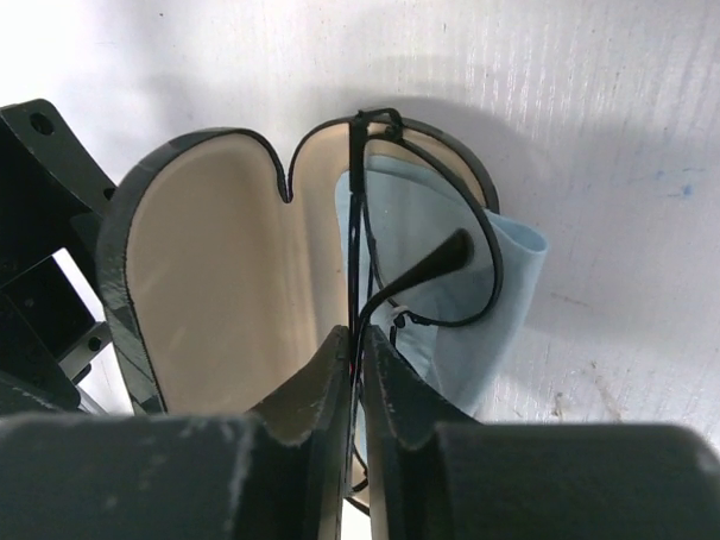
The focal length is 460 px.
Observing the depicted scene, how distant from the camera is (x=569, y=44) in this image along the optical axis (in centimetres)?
10.4

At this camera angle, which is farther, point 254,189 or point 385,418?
point 254,189

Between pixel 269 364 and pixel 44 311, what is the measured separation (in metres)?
0.08

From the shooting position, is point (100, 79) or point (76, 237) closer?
point (76, 237)

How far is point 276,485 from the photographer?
1.67 inches

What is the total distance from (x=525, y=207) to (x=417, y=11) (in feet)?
0.20

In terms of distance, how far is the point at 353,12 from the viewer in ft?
0.45

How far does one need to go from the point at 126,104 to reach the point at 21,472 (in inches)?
9.90

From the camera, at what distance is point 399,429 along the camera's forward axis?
0.07 metres

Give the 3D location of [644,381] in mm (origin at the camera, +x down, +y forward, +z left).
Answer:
(28, 117, -73)

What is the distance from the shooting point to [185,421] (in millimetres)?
33

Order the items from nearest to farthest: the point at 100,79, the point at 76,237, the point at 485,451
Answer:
the point at 485,451, the point at 76,237, the point at 100,79

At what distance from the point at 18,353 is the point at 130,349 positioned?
0.07m

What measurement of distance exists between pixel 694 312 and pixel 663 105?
1.84 inches

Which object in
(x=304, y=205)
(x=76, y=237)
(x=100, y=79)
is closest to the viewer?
(x=304, y=205)

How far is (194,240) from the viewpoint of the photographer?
0.337ft

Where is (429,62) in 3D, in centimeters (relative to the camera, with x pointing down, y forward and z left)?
(-5.6, 12.7, -1.9)

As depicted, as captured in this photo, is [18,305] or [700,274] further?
[18,305]

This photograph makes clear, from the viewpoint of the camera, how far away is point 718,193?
0.312 feet

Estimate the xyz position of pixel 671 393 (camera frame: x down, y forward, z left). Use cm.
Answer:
(3.1, 11.3, -7.8)

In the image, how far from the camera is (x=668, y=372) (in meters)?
0.11

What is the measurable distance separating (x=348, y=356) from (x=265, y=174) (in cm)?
5.1

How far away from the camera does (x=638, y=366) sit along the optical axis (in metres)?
0.12
